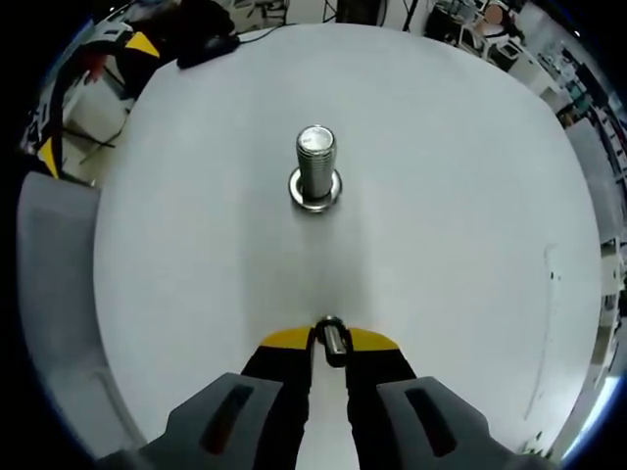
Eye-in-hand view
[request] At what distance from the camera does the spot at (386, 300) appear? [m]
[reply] Roughly 0.136 m
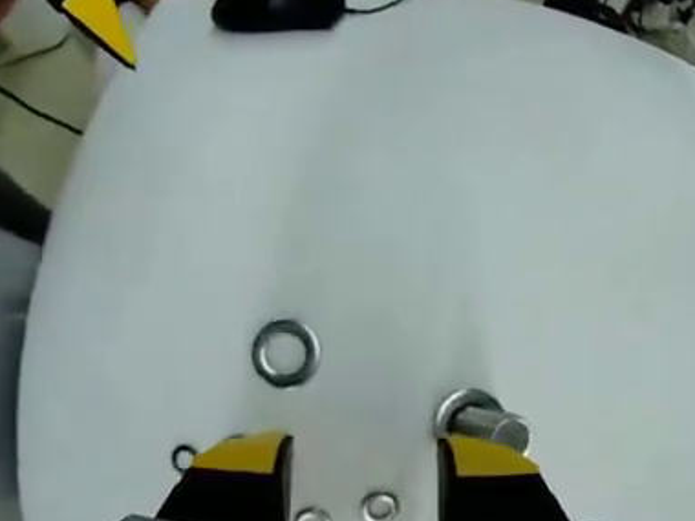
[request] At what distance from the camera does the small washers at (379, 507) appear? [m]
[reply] Roughly 0.163 m
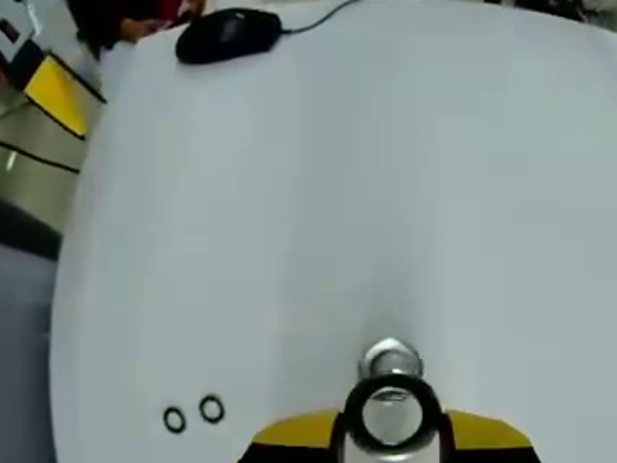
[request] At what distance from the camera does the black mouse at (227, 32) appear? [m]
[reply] Roughly 0.283 m
